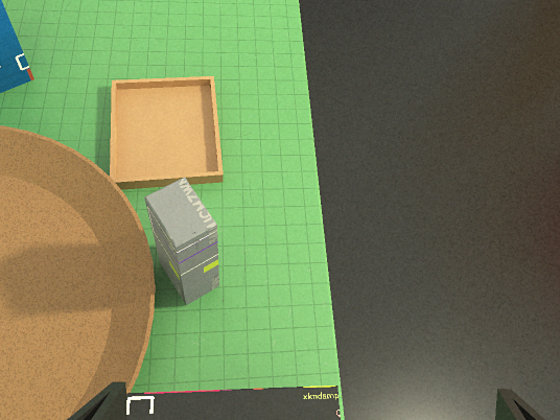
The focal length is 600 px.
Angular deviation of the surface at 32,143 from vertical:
52 degrees
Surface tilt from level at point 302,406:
0 degrees
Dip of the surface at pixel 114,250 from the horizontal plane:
35 degrees
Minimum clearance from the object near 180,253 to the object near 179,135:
5.1 centimetres
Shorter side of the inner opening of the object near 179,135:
7.5 centimetres
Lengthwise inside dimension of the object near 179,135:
9.0 centimetres
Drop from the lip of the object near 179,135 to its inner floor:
0.8 centimetres
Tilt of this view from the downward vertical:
28 degrees
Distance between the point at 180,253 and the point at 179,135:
16.0 centimetres
